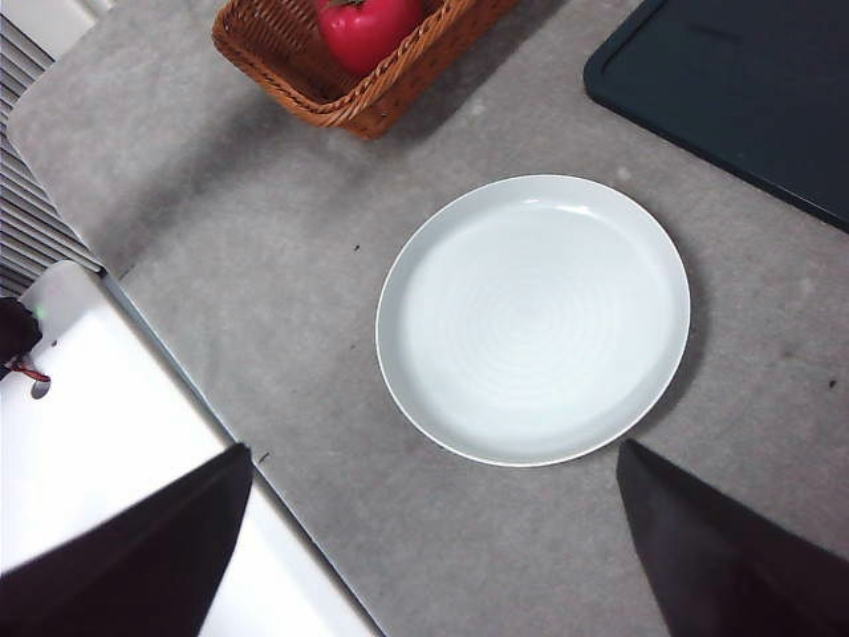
Q: What distance lies between the white plate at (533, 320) and the tips of the gripper? Report lengths in cm.
A: 25.0 centimetres
